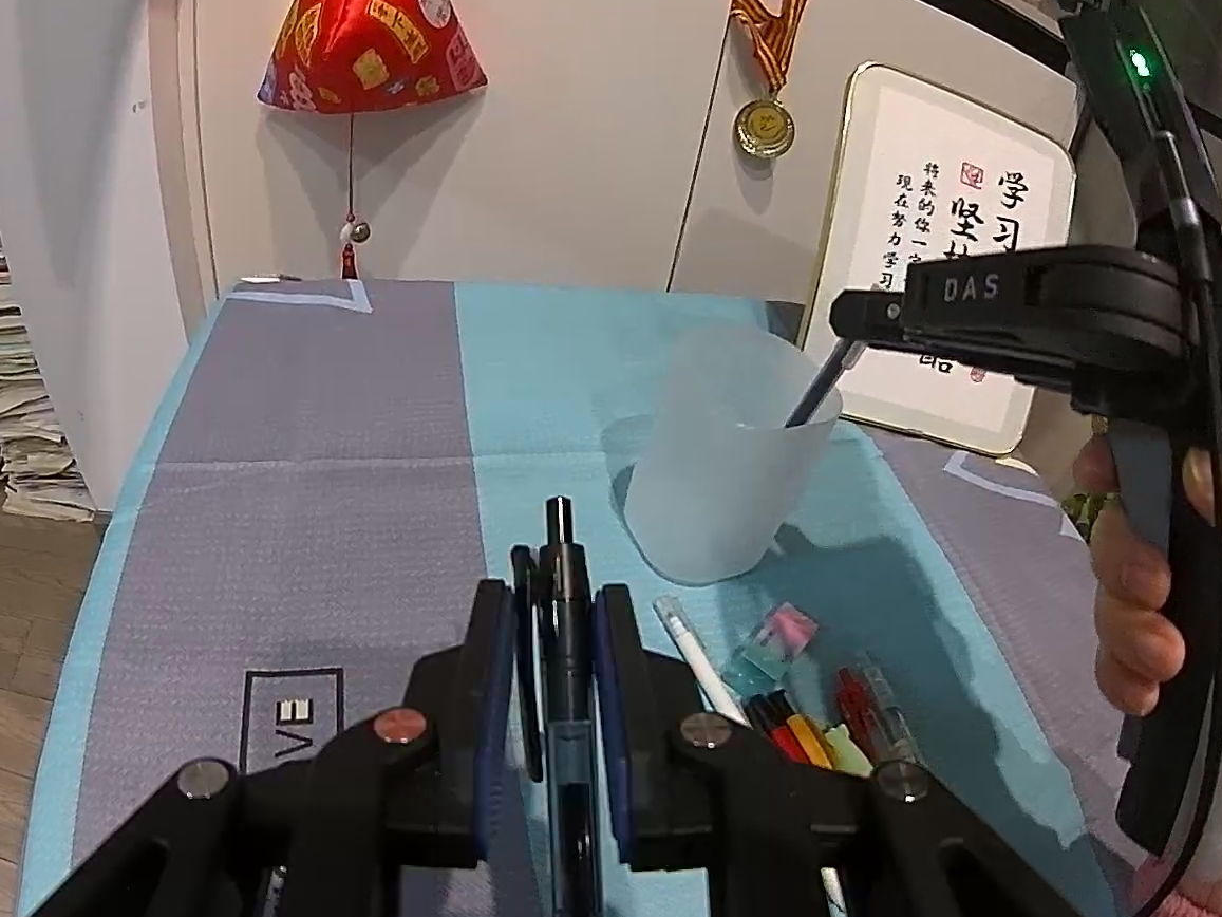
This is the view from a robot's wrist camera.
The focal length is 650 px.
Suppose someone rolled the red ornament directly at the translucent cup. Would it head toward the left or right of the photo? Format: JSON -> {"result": "right"}
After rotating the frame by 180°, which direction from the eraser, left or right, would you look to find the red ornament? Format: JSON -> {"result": "right"}
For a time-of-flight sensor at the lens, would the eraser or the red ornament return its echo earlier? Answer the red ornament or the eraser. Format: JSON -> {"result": "the eraser"}
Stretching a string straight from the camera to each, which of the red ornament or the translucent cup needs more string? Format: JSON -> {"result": "the red ornament"}
